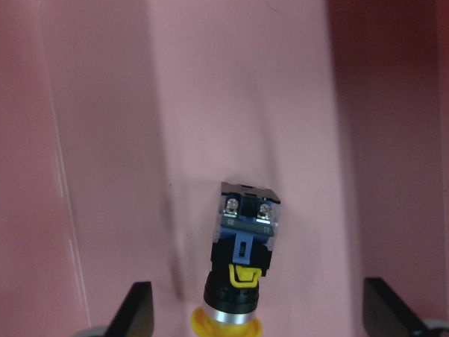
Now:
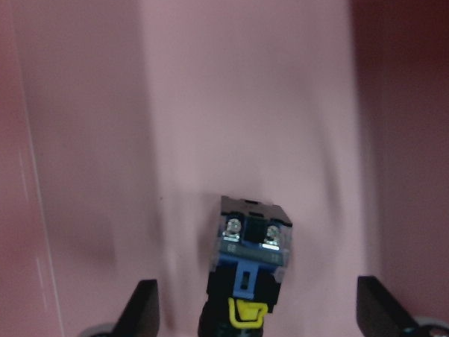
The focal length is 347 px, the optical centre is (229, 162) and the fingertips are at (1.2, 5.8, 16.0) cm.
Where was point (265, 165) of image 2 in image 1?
[258, 156]
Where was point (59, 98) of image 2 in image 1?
[81, 100]
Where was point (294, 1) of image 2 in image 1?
[280, 16]
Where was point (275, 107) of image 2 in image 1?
[266, 107]
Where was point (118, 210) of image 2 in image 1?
[134, 196]
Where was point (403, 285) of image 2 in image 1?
[378, 255]
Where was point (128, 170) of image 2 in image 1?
[141, 162]
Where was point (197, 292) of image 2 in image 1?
[202, 265]
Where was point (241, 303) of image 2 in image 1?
[239, 267]
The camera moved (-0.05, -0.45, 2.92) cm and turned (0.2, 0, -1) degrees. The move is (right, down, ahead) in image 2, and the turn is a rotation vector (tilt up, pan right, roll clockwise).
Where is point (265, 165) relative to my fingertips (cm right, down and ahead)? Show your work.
In image 1: (258, 156)
Lens distortion: small
With the camera's turn undone = (258, 156) rotated by (-0.2, 0, 1) degrees = (258, 158)
Disparity in x = 258 - 265 = -7 px, too small to triangulate
Depth: about 17.0 cm
Right of the camera = (x - centre x) * depth / focal length = (265 - 229) * 17.0 / 347 = 1.8 cm
Down from the camera = (y - centre y) * depth / focal length = (165 - 162) * 17.0 / 347 = 0.1 cm
From the fingertips = (right, down, depth) - fingertips = (1.8, 0.1, 17.0) - (1.2, 5.8, 16.0) = (0.6, -5.7, 1.0) cm
Between the fingers? no
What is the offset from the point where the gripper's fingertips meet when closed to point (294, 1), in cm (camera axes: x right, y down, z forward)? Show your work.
In image 1: (280, 16)
Lens distortion: small
With the camera's turn undone = (280, 16) rotated by (-0.2, 0, 1) degrees = (282, 18)
Disparity in y = 18 - 1 = 17 px
Pixels from centre = 18 - 162 = -144 px
Depth = (focal length * move down - pixels from centre * move ahead) / disparity = (347 * (-0.45) - (-144) * 2.92) / 17 = (-156.15 - (-420.48)) / 17 = 264.33 / 17 = 15.5 cm
Right of the camera = (x - centre x) * depth / focal length = (294 - 229) * 15.5 / 347 = 2.9 cm
Down from the camera = (y - centre y) * depth / focal length = (1 - 162) * 15.5 / 347 = -7.2 cm
From the fingertips = (right, down, depth) - fingertips = (2.9, -7.2, 15.5) - (1.2, 5.8, 16.0) = (1.7, -13.0, -0.5) cm
Between the fingers? no
